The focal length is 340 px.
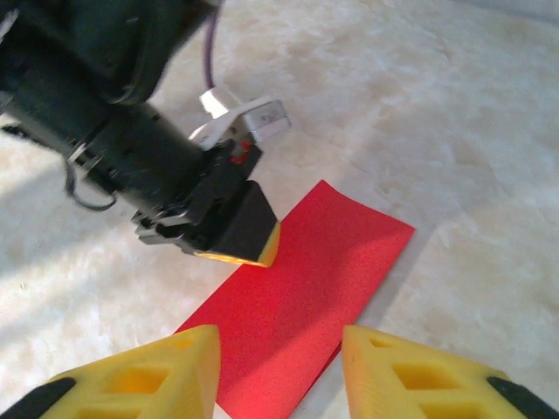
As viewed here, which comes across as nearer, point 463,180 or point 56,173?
point 463,180

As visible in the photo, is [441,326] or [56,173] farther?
[56,173]

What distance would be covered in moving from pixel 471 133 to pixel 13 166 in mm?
512

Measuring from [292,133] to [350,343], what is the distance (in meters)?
0.31

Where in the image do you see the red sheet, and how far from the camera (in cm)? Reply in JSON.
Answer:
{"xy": [305, 279], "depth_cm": 27.5}

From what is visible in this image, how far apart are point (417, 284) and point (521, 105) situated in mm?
235

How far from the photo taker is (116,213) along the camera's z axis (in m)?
0.34

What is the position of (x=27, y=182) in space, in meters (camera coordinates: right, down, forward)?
(-0.286, -0.035, 0.386)

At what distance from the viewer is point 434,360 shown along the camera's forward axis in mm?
71

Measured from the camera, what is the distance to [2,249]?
33.8cm

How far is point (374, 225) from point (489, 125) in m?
0.17

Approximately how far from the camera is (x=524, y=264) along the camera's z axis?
263 mm

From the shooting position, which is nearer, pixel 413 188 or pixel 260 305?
pixel 260 305

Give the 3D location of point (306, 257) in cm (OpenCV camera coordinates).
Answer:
(2.2, 3.6, 28.6)

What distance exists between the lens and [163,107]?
426 mm

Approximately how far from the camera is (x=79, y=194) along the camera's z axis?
36.5 centimetres

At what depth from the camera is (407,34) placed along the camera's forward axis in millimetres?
443

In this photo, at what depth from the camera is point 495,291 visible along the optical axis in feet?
0.83
